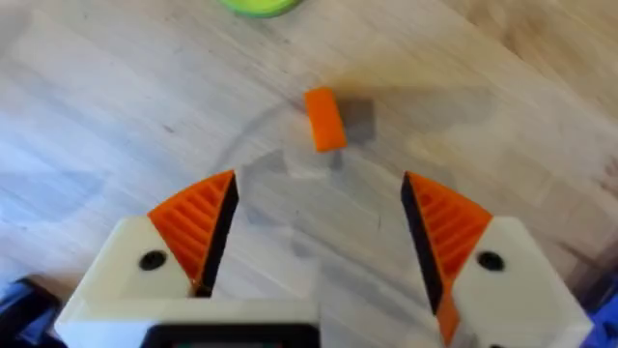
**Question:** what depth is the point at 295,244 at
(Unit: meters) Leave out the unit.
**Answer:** 0.326

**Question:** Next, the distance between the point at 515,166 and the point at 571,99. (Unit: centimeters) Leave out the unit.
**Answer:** 7.3

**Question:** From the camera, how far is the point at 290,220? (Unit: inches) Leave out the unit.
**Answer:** 12.7

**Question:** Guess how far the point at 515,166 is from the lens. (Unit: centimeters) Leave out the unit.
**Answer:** 31.4

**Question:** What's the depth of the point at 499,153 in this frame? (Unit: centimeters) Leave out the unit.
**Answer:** 31.1

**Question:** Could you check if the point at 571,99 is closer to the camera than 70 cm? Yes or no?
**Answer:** Yes.

